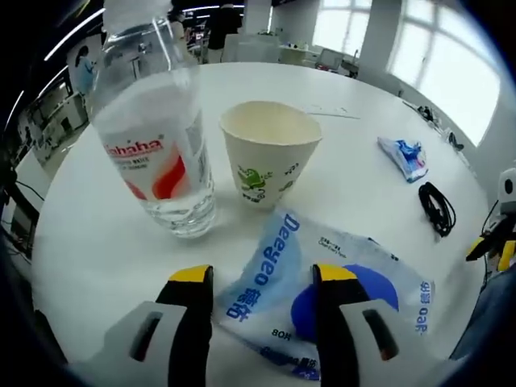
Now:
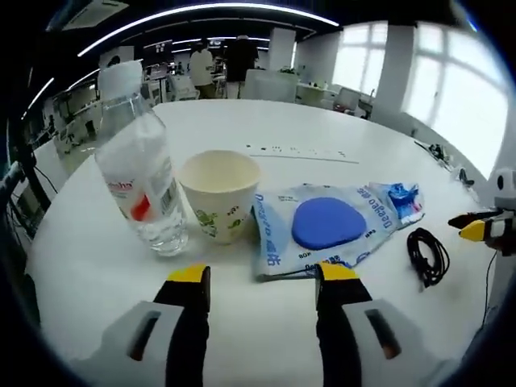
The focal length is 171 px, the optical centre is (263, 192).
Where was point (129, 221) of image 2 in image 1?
[146, 203]
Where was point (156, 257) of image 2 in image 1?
[182, 243]
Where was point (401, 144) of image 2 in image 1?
[395, 104]
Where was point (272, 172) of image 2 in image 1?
hidden
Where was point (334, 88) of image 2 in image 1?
[316, 49]
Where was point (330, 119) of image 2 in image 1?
[322, 78]
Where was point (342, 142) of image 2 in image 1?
[340, 99]
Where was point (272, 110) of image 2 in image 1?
[261, 70]
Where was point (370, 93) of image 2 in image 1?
[354, 54]
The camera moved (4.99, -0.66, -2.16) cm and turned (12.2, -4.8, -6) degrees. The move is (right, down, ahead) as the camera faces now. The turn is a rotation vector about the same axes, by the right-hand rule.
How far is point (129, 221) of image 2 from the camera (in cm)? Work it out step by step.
Match in image 1: (146, 203)
Lens distortion: too large to triangulate
Depth ~ 10.9 cm
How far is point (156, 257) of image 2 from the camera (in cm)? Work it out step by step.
Match in image 1: (182, 243)
Lens distortion: too large to triangulate
Depth ~ 15.0 cm
